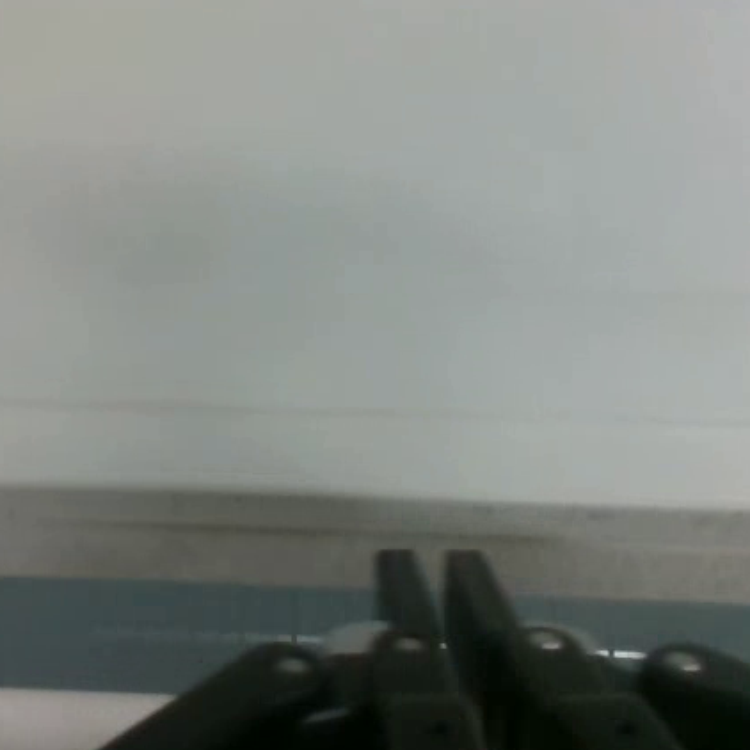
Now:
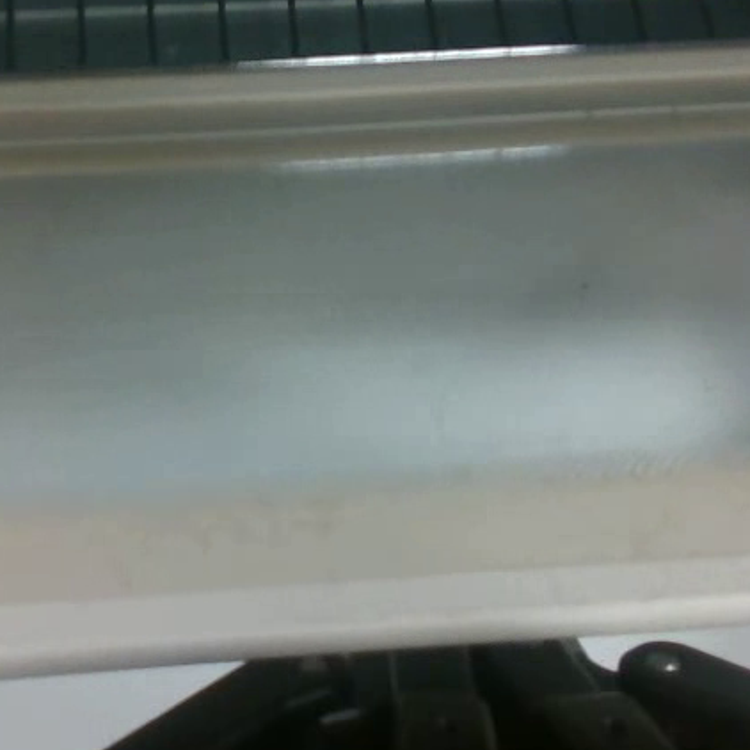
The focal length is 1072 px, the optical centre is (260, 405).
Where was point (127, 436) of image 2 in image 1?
out of view
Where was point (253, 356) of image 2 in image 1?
out of view
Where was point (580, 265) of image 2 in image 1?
out of view
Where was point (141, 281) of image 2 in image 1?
out of view
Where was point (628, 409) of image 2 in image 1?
out of view
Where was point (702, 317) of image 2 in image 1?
out of view
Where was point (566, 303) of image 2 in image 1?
out of view
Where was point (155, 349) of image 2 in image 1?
out of view
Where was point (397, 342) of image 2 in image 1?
out of view
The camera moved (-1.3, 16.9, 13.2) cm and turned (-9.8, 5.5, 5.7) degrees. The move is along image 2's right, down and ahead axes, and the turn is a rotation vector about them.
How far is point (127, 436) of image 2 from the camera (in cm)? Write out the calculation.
Same point in image 1: out of view, so can't triangulate
Depth ~ 36.1 cm
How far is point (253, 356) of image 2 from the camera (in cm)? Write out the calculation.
Same point in image 1: out of view, so can't triangulate
Depth ~ 37.1 cm
